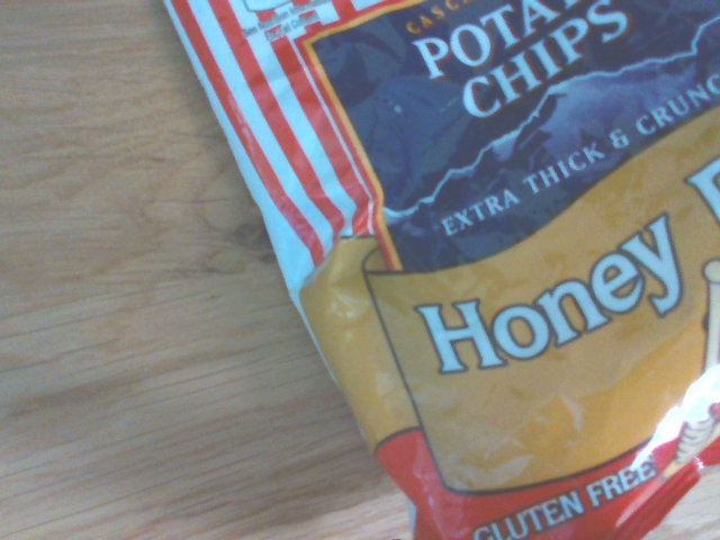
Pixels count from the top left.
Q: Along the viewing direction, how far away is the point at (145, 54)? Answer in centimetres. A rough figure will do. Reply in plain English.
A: The camera's distance to the point at (145, 54) comes out to 14 cm.
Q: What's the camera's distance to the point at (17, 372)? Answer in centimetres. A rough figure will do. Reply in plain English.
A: The z-distance from the camera to the point at (17, 372) is 13 cm.
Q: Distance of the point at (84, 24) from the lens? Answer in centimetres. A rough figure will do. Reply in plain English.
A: The distance from the camera to the point at (84, 24) is 14 cm.
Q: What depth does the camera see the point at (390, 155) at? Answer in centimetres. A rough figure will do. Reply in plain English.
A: Looking through the camera, the point at (390, 155) is about 13 cm away.
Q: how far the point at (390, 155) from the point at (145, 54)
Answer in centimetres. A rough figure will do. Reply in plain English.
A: A string stretched from the point at (390, 155) to the point at (145, 54) would measure 6 cm.
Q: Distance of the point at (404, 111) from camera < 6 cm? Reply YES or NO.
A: NO.
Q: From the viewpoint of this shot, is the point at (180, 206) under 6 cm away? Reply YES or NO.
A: NO.
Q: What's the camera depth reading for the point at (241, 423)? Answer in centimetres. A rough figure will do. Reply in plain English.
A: The distance between the lens and the point at (241, 423) is 15 cm.
